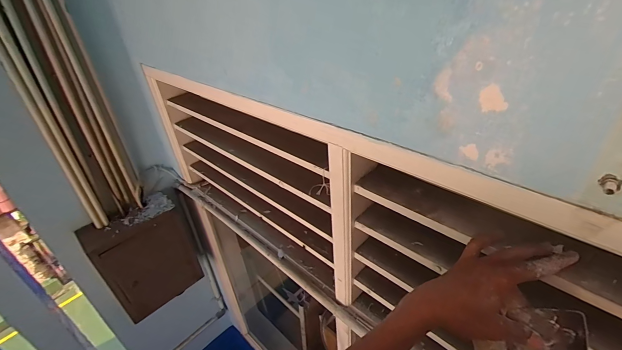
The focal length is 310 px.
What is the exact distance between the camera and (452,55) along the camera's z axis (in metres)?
0.307

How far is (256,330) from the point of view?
1970mm

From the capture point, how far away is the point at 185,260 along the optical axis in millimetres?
1240

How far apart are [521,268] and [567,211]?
0.093 metres

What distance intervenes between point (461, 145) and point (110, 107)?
1144 mm

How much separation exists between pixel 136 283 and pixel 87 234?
0.242 meters

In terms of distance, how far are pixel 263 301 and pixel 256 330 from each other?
0.189 m

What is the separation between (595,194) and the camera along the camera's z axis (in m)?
0.275

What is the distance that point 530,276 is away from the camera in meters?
0.352

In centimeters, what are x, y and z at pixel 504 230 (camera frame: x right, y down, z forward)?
(25.9, 7.4, 41.1)

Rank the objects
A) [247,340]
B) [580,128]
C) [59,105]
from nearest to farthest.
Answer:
[580,128] → [59,105] → [247,340]

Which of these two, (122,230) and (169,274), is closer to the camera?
(122,230)

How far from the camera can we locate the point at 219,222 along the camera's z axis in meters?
1.396

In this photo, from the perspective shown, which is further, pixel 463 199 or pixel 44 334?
pixel 44 334

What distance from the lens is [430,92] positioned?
34.1cm

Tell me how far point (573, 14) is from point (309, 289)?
0.698 metres

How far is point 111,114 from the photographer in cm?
108.5

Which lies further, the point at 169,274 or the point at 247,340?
the point at 247,340

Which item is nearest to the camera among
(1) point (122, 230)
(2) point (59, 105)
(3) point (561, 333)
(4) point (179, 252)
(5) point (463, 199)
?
(3) point (561, 333)

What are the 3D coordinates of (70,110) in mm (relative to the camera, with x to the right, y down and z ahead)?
(-734, -198, 939)

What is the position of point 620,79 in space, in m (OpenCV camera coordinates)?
(0.233, -0.072, 0.231)

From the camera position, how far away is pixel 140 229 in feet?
3.511

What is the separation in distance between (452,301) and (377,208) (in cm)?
27.5
